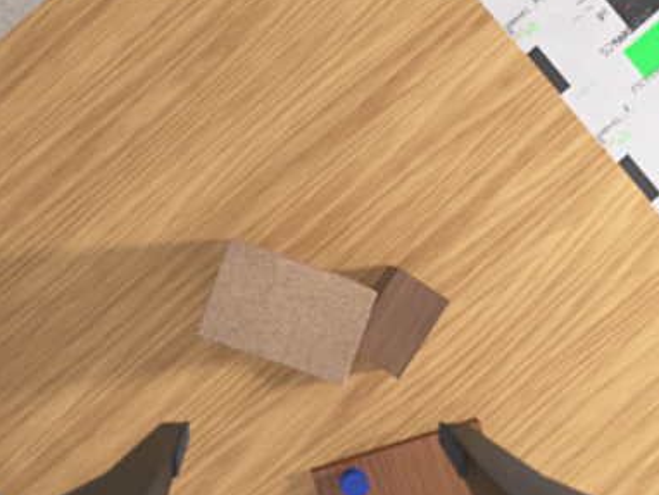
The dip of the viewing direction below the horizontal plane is 84 degrees.
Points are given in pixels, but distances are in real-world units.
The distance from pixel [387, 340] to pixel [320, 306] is 140 millimetres.
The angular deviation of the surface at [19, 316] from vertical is 90 degrees.
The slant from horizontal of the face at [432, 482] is 0 degrees.
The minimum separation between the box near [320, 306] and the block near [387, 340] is 14 millimetres.
